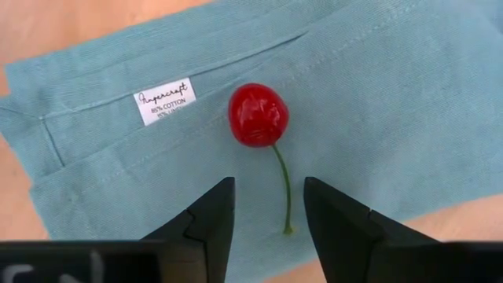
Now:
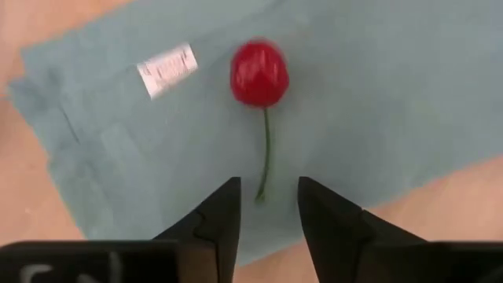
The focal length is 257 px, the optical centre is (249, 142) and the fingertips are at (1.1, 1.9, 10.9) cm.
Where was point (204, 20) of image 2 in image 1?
[206, 55]
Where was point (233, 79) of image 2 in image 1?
[231, 118]
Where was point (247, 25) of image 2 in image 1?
[249, 64]
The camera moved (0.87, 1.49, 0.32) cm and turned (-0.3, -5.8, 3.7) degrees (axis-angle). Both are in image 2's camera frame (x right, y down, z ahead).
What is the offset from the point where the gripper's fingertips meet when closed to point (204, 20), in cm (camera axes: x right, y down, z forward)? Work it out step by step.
In image 1: (206, 55)
Lens distortion: small
With the camera's turn undone = (206, 55) rotated by (0.3, 5.8, -3.7) degrees = (227, 57)
Parallax in y = 57 − 20 = 37 px
Pixels from centre = 57 − 142 = -85 px
Depth = (focal length × move down − pixels from centre × move ahead) ÷ parallax = (257 × 1.49 − (-85) × 0.32) ÷ 37 = (382.93 − (-27.2)) ÷ 37 = 410.13 ÷ 37 = 11.1 cm
Right of the camera = (x − centre x) × depth ÷ focal length = (204 − 249) × 11.1 ÷ 257 = -1.9 cm
Down from the camera = (y − centre y) × depth ÷ focal length = (20 − 142) × 11.1 ÷ 257 = -5.3 cm
Offset = (right, down, depth) − fingertips = (-1.9, -5.3, 11.1) − (1.1, 1.9, 10.9) = (-3.0, -7.2, 0.2) cm
Between the fingers? no
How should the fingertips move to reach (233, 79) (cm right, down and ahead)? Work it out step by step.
In image 1: (231, 118)
Lens distortion: small
With the camera's turn undone = (231, 118) rotated by (0.3, 5.8, -3.7) degrees = (255, 117)
Parallax in y = 117 − 79 = 38 px
Pixels from centre = 117 − 142 = -25 px
Depth = (focal length × move down − pixels from centre × move ahead) ÷ parallax = (257 × 1.49 − (-25) × 0.32) ÷ 38 = (382.93 − (-8)) ÷ 38 = 390.93 ÷ 38 = 10.3 cm
Right of the camera = (x − centre x) × depth ÷ focal length = (233 − 249) × 10.3 ÷ 257 = -0.6 cm
Down from the camera = (y − centre y) × depth ÷ focal length = (79 − 142) × 10.3 ÷ 257 = -2.5 cm
Offset = (right, down, depth) − fingertips = (-0.6, -2.5, 10.3) − (1.1, 1.9, 10.9) = (-1.7, -4.4, -0.6) cm
Between the fingers? no
